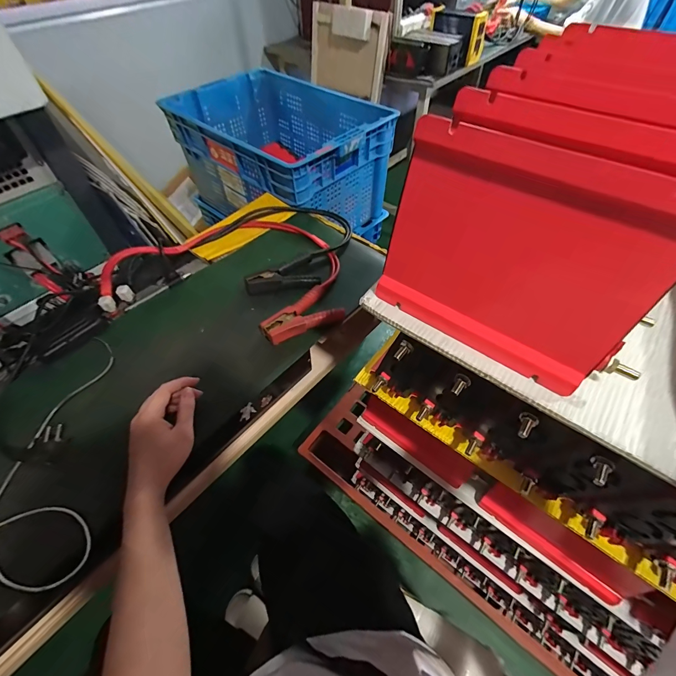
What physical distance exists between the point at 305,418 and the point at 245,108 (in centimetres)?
108.4

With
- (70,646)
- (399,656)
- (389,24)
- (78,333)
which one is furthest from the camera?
(389,24)

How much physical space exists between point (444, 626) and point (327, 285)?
0.649m

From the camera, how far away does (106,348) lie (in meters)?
0.558

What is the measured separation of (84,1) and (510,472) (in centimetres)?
195.8

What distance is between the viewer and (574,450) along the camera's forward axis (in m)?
0.328

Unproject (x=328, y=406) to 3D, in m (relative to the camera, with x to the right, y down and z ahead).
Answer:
(-0.036, 0.257, 1.261)

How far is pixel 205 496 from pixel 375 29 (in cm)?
180.6

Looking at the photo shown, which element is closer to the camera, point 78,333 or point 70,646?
point 78,333

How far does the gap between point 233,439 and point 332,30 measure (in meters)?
1.651

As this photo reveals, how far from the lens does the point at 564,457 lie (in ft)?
1.123

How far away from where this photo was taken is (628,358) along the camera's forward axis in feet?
1.029

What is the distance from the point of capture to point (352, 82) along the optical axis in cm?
146.5

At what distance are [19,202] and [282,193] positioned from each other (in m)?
0.498

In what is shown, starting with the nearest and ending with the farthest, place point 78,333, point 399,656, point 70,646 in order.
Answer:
point 399,656, point 78,333, point 70,646

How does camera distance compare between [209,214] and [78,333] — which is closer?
[78,333]

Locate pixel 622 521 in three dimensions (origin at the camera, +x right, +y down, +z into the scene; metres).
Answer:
(0.295, 0.190, 0.348)

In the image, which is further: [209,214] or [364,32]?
[364,32]

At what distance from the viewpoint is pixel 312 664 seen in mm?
443

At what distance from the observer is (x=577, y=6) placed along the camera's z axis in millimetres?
1762

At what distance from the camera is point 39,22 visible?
1116 mm

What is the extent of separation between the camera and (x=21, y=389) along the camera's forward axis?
1.663 ft

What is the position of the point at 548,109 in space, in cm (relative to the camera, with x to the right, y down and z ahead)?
(17.4, -18.8, 27.6)
